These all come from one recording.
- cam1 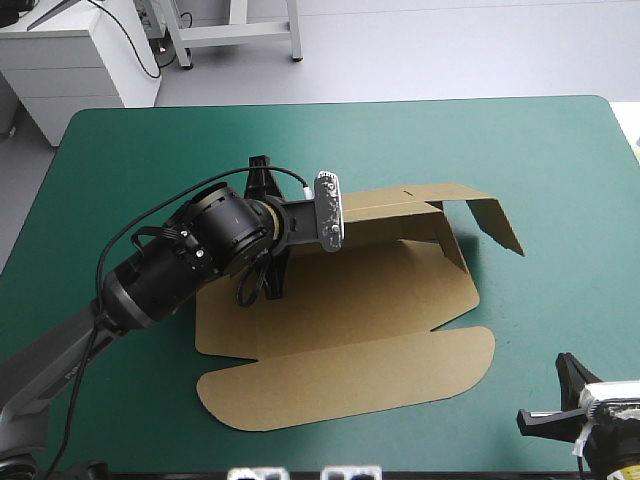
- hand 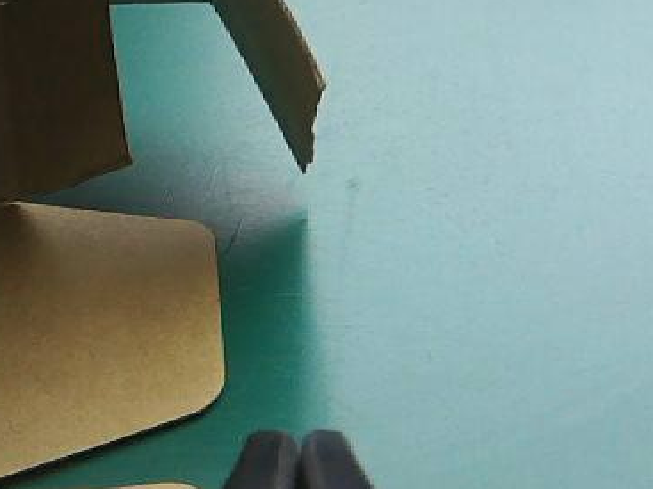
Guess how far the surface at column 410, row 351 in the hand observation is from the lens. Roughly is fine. 14 inches
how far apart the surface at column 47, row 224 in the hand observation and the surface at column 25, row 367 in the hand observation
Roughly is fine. 4 inches
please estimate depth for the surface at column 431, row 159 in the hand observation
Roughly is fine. 18 inches
